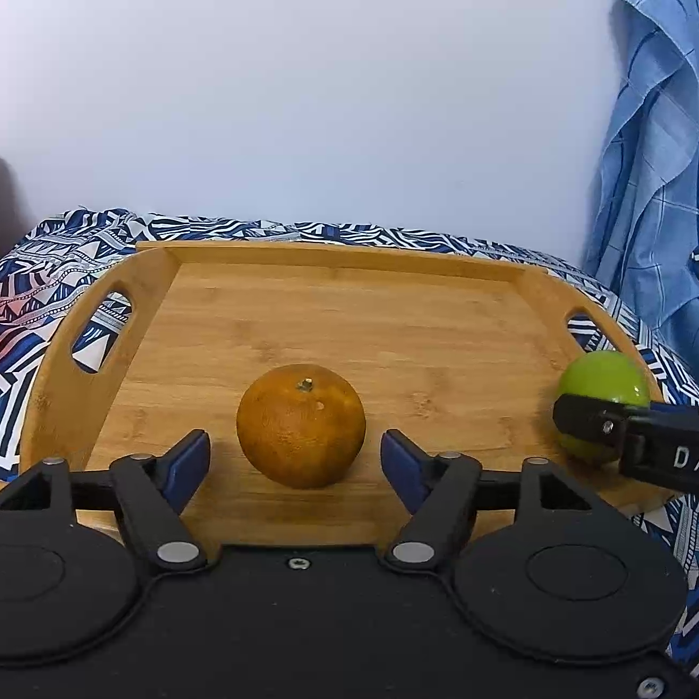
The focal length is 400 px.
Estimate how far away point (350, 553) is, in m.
0.061
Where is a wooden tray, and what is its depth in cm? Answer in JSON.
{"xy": [454, 350], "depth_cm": 24.8}
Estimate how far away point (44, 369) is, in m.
0.172
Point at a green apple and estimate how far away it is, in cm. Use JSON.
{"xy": [606, 375], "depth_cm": 15.3}
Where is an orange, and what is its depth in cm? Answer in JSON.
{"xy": [301, 418], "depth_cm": 14.4}
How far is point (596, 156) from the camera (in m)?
0.450
